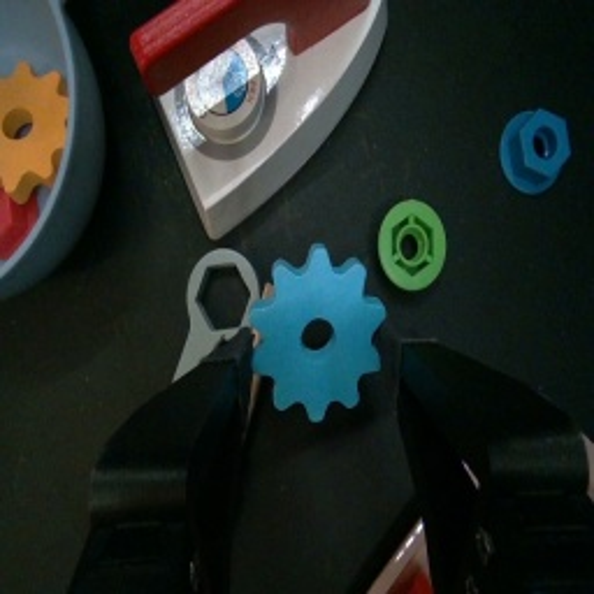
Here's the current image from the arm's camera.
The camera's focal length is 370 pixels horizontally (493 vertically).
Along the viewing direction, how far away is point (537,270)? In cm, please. 19.1 cm
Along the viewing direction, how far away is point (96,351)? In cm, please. 18.6 cm
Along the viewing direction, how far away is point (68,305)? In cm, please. 18.7 cm
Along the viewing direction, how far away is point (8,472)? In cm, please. 18.2 cm
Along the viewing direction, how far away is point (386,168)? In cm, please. 19.4 cm
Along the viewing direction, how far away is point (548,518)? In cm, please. 6.8 cm
